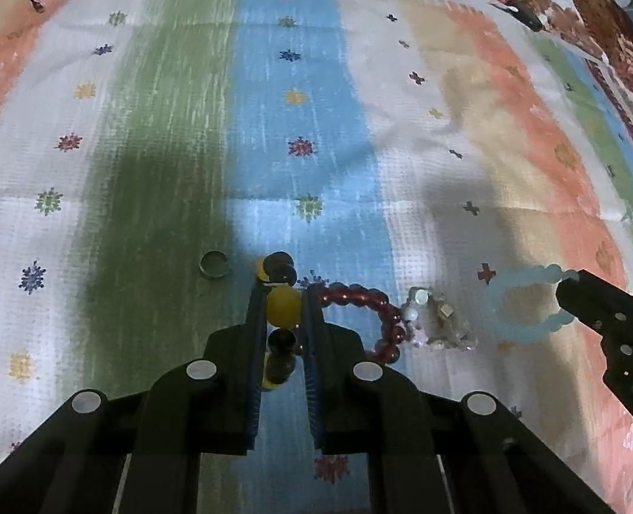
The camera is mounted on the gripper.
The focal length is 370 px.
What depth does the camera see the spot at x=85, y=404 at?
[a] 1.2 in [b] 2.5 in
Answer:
[b]
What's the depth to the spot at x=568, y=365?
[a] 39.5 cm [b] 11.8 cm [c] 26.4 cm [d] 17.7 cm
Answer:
[c]
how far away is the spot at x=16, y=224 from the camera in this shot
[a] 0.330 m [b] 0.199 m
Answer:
[b]
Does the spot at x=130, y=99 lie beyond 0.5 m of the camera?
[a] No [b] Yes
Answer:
[a]
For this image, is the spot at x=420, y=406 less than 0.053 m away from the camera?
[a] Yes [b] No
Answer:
[b]
